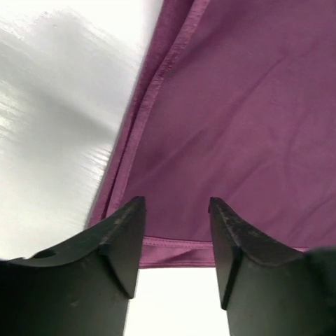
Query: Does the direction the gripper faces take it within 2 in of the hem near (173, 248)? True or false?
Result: False
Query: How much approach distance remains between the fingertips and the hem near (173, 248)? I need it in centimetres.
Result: Roughly 1.9 cm.
